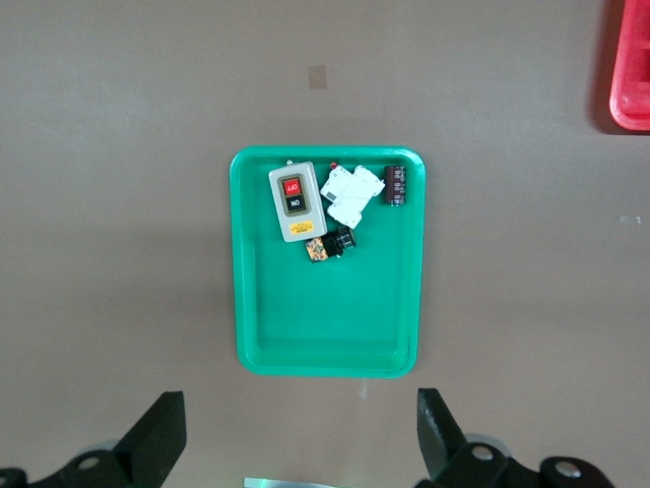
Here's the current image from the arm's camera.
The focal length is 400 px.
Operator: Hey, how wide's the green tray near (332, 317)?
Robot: Approx. 10.3 inches.
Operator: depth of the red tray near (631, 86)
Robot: Approx. 19.9 inches.
